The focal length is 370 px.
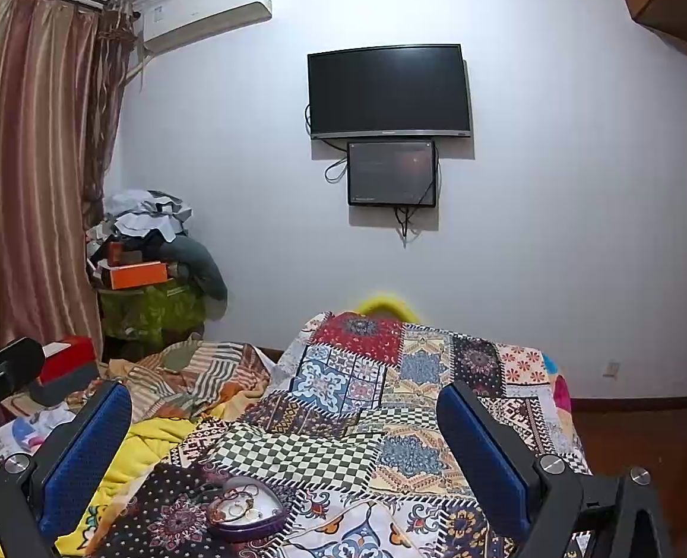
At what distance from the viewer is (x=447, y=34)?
139.0 cm

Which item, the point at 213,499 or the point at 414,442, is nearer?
the point at 213,499

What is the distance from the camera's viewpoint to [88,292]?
1597 mm

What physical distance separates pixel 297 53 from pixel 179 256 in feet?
3.936

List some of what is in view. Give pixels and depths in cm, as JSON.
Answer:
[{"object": "patchwork bedspread", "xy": [351, 550], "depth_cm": 36.4}, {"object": "small dark purple heart-shaped dish", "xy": [246, 510], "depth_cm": 39.4}]

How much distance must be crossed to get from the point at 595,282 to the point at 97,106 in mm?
2865

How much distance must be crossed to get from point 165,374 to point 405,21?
72.61 inches

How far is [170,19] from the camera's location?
5.165 ft

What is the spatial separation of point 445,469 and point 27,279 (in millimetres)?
1927

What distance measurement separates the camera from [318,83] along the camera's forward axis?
1.545 metres

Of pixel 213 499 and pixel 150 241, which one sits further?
pixel 150 241

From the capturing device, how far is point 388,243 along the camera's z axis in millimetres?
1688

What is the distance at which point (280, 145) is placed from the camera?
1716 millimetres

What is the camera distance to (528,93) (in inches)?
53.54

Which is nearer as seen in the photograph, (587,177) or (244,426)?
(244,426)

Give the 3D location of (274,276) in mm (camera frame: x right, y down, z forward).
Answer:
(-354, -14, 1871)

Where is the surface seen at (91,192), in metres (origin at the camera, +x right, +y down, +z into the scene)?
(-1.495, -0.543, 1.786)

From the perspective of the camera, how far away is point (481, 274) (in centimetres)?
160.0
